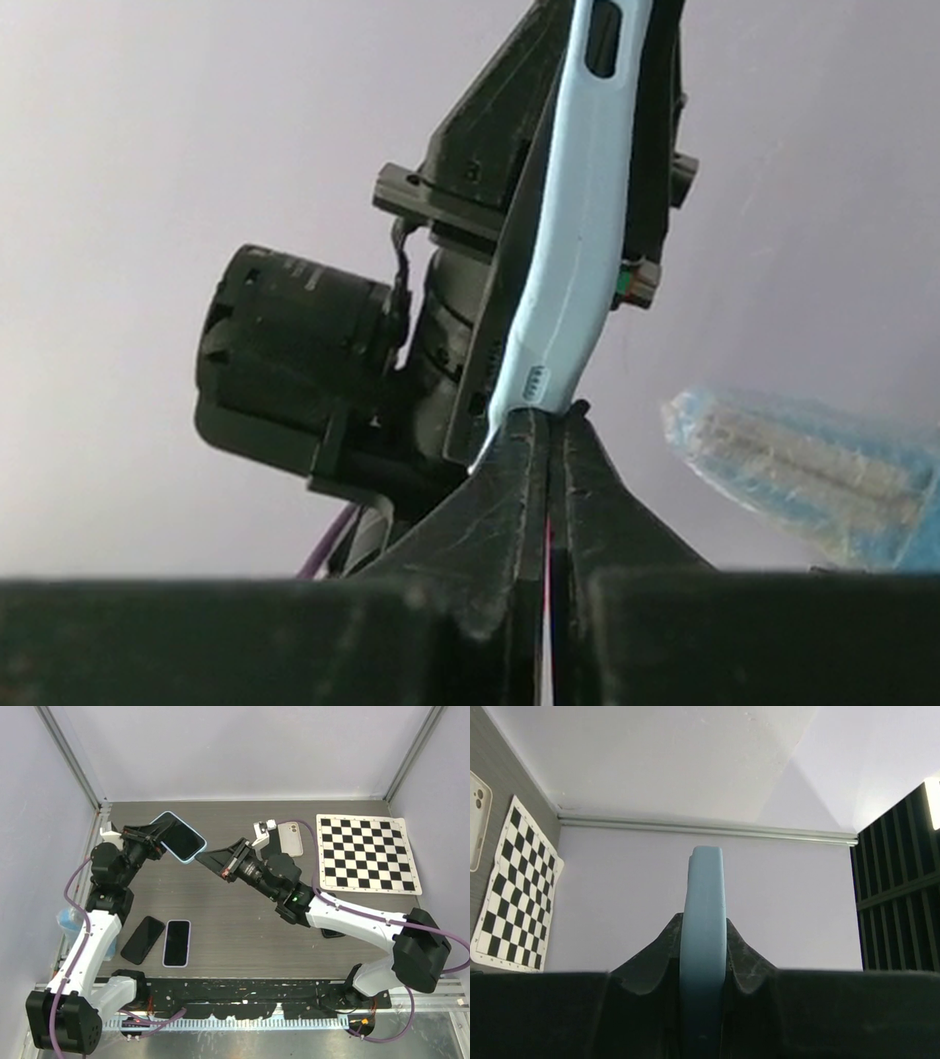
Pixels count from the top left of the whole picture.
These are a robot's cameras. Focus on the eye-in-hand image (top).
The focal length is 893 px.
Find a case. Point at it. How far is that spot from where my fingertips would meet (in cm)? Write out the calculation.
Where the fingertips would meet: pixel (550, 435), depth ≈ 14.9 cm
Case: pixel (581, 188), depth ≈ 14.3 cm
Forward = object depth - fingertip depth = 14.3 - 14.9 = -0.6 cm
Right of the fingertips ≈ 0.5 cm
Down from the fingertips ≈ -4.0 cm
Straight-line distance = sqrt(forward^2 + right^2 + down^2) = sqrt((-0.6)^2 + 0.5^2 + (-4.0)^2) = 4.1 cm
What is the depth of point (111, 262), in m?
0.627
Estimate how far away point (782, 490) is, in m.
0.506
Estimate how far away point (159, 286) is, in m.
0.634
